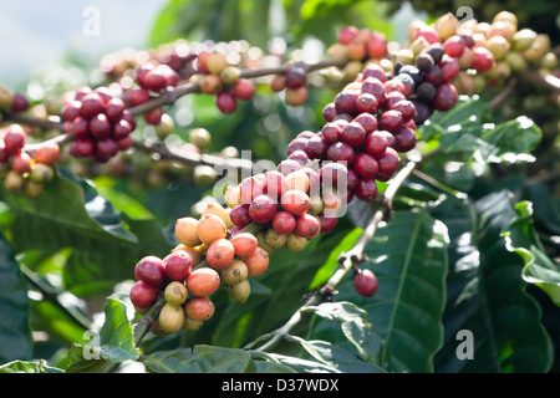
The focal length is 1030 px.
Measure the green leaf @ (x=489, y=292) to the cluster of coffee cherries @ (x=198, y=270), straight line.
about 207 millimetres

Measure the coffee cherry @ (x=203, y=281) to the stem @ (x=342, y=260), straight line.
about 89 millimetres

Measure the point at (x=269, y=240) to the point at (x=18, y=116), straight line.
about 257 millimetres

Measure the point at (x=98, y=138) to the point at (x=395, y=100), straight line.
about 179 millimetres

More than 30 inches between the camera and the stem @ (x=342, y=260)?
no

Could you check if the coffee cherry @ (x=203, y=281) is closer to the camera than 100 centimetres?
yes

